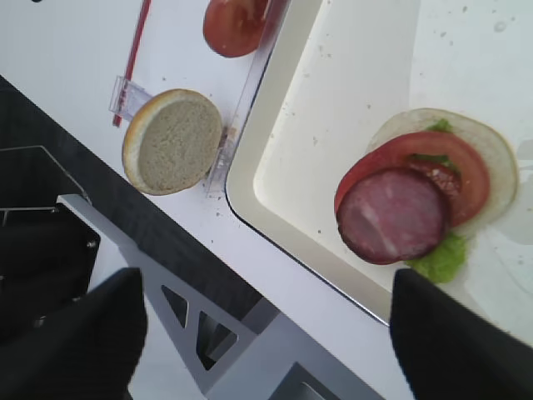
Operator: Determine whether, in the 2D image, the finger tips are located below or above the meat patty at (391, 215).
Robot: Below.
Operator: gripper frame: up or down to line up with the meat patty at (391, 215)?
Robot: Down.
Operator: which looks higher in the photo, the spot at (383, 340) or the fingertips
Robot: The fingertips.
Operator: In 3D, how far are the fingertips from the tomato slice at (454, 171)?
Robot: About 15.1 centimeters.
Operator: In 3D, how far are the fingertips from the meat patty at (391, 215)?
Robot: About 12.8 centimeters.
